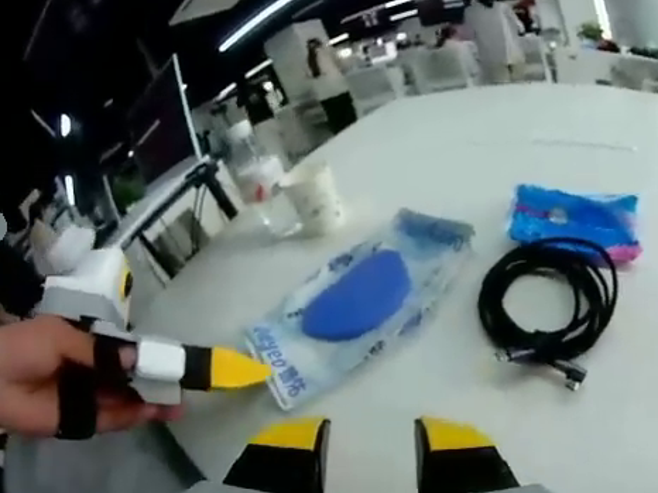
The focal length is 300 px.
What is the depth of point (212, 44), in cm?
323.1
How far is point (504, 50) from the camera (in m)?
1.742
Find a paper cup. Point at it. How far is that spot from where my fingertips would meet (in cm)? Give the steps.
Where the fingertips would meet: at (388, 397), depth: about 12.8 cm
Paper cup: at (311, 191), depth: about 34.1 cm
Forward = object depth - fingertip depth = 34.1 - 12.8 = 21.3 cm
Right of the fingertips: about -7.3 cm
Down from the fingertips: about -15.5 cm
Distance = sqrt(forward^2 + right^2 + down^2) = sqrt(21.3^2 + (-7.3)^2 + (-15.5)^2) = 27.3 cm
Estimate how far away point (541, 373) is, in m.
0.158
